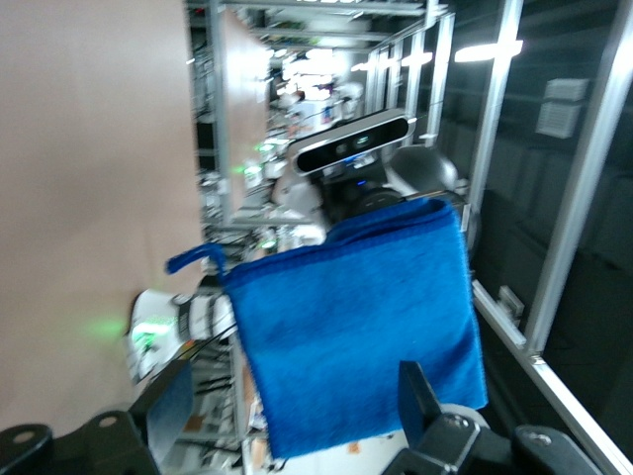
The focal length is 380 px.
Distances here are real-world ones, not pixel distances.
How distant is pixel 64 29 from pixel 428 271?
2.550 ft

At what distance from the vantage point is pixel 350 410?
23.7 cm

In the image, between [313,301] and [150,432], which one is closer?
[150,432]

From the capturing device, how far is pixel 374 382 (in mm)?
235

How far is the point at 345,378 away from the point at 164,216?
1039 millimetres

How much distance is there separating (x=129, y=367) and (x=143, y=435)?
3.033ft

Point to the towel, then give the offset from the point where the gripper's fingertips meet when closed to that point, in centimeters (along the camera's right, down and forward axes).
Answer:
(361, 328), offset (3.5, -1.2, 6.0)

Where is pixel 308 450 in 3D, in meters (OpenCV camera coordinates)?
(-0.007, 0.131, 0.238)

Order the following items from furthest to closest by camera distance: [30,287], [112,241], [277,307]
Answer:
1. [112,241]
2. [30,287]
3. [277,307]

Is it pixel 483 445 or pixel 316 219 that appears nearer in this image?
pixel 483 445

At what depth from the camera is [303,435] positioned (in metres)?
0.24

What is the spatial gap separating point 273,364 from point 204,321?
694mm

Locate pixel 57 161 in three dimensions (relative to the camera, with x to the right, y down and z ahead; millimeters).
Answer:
(-453, -138, 657)

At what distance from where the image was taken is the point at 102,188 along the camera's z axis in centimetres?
79.5

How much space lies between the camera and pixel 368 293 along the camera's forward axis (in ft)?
0.73

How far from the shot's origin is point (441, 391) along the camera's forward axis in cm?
24.0

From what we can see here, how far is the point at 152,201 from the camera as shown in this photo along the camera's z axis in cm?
105.3

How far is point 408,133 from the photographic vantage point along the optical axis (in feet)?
1.16
